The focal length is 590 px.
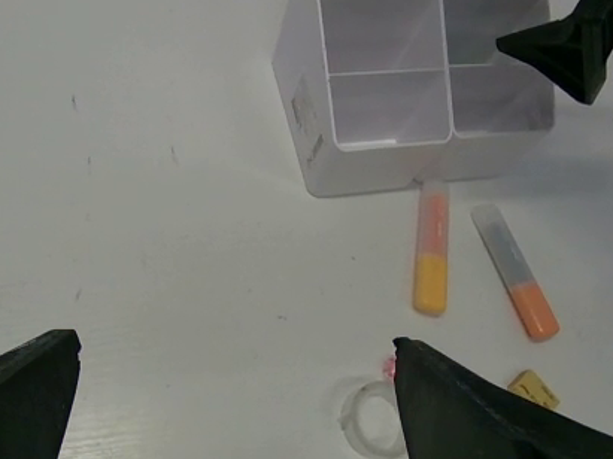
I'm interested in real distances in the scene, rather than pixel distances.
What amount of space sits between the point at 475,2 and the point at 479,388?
422mm

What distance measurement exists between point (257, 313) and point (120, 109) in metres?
0.194

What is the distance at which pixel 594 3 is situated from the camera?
0.337 m

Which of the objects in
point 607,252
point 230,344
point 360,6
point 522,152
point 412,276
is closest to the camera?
point 230,344

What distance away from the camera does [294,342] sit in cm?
41.4

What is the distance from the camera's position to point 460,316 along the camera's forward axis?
1.517 feet

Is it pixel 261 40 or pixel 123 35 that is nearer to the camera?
pixel 123 35

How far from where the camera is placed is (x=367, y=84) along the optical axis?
0.430m

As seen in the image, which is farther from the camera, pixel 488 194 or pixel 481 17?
pixel 488 194

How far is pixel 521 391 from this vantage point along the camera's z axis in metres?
0.437

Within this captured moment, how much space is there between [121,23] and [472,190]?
0.328 m

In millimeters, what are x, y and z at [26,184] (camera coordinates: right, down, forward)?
(-201, -33, 408)

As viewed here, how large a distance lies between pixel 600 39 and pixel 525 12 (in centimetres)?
15.3

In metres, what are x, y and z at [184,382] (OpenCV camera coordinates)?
(-0.082, 0.102, 0.380)

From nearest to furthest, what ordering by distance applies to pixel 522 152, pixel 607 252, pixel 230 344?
pixel 230 344
pixel 522 152
pixel 607 252

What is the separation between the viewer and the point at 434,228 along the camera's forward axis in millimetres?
473

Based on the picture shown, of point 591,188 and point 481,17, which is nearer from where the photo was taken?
point 481,17

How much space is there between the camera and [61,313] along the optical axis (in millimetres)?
376

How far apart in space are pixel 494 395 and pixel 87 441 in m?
0.315

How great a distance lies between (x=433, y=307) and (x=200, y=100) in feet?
0.807

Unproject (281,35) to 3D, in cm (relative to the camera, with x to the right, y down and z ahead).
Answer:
(-2.2, -15.5, 48.5)

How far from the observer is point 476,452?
94 mm

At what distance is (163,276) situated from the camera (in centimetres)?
40.7
